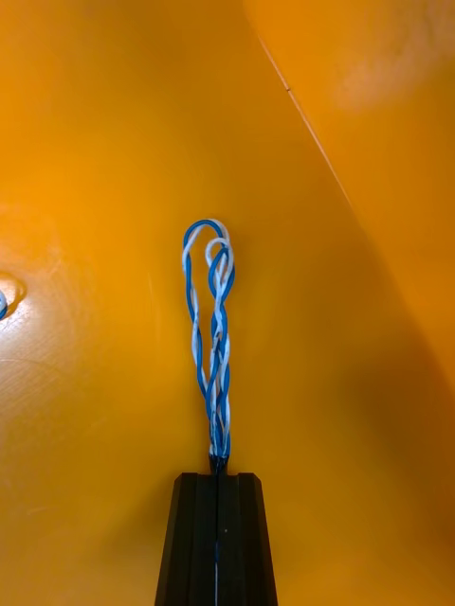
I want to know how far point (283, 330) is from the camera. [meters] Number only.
0.100
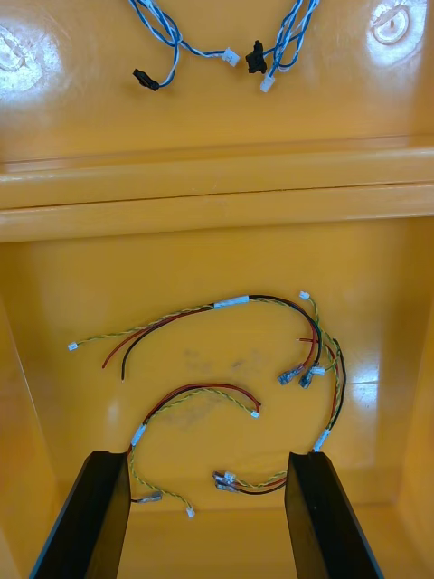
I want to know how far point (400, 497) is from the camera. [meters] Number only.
0.310
